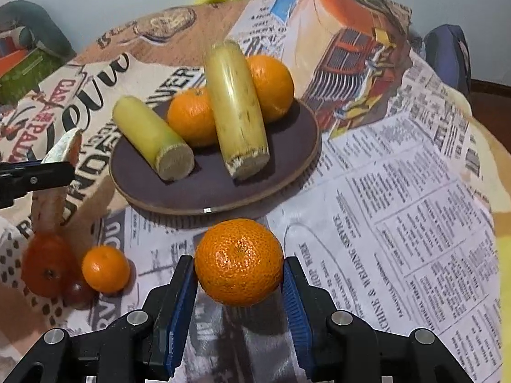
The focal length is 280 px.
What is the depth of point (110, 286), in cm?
16.7
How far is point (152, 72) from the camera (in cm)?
40.9
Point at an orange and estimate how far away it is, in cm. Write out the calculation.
Location: (238, 260)
Opposite edges: (194, 262), (283, 262)
Size in the image = 283 - 194 = 89 px
True size: about 3.6 cm
Distance = focal length * true size / size in the image = 280 * 3.6 / 89 = 11.3 cm
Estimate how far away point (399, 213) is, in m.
0.180
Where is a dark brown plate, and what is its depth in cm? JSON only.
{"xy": [207, 190], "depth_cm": 22.3}
